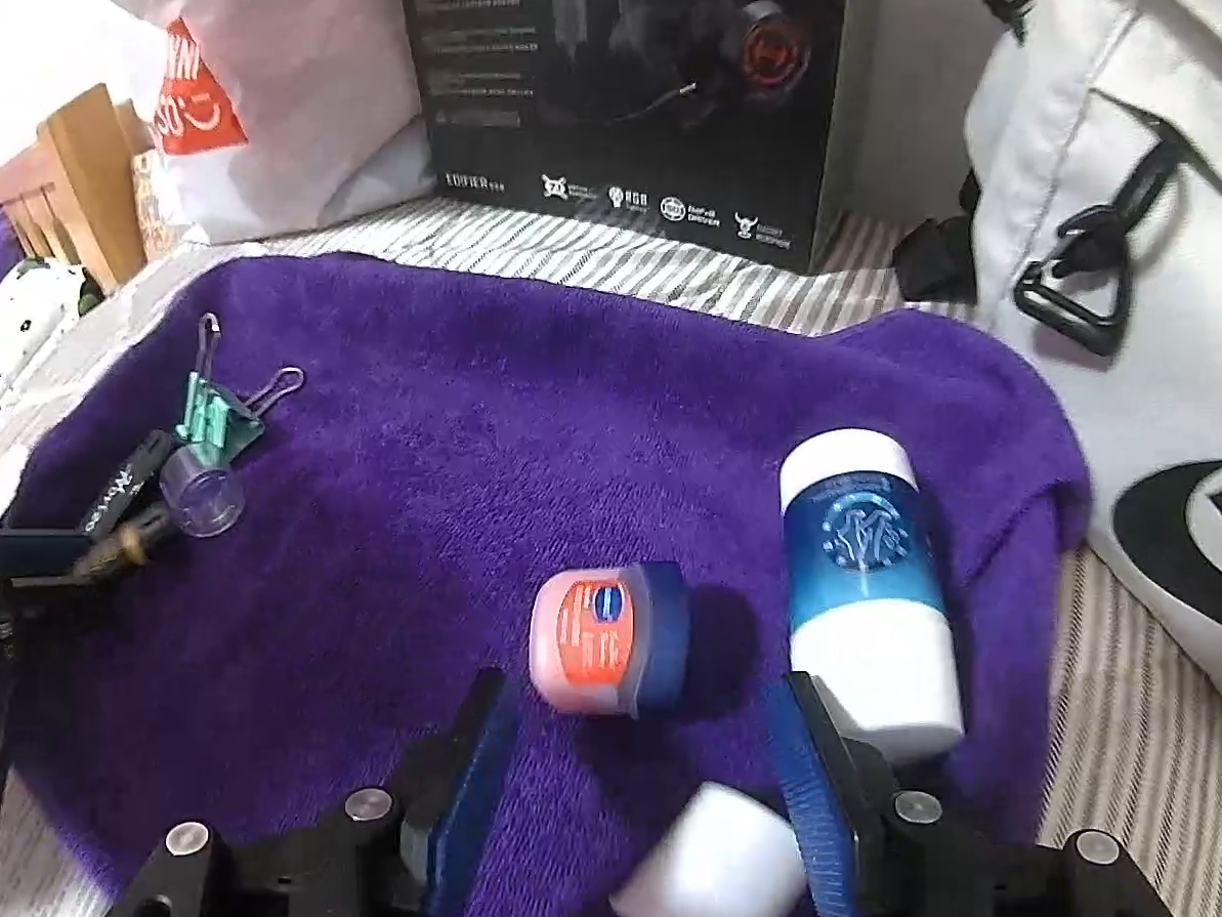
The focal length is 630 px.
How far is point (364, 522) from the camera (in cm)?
17.8
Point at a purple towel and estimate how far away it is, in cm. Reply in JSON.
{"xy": [479, 434], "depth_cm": 19.6}
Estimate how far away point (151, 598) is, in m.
0.162
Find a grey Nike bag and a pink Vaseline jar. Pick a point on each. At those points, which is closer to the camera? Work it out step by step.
Grey Nike bag: pixel (1145, 273), depth ≈ 10.9 cm
Pink Vaseline jar: pixel (605, 633), depth ≈ 13.4 cm
Comparison: 10.9 < 13.4
Closer to the camera: grey Nike bag
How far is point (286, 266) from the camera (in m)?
0.216
